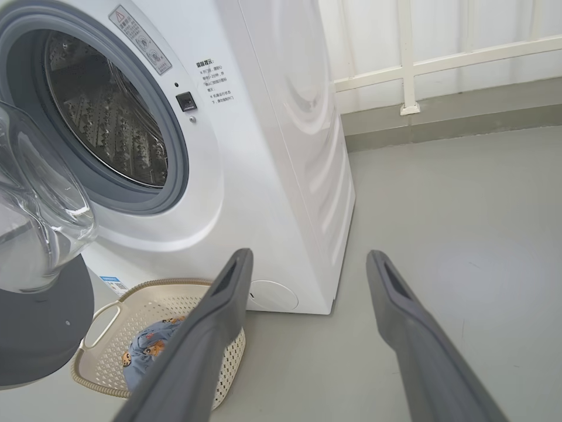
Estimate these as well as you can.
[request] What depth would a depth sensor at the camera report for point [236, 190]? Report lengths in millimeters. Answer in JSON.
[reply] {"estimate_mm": 413}
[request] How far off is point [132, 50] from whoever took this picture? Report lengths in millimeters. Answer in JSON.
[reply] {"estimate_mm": 348}
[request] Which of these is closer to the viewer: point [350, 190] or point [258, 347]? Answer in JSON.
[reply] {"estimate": "point [258, 347]"}
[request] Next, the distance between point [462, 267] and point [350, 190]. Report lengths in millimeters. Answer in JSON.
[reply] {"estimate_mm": 329}
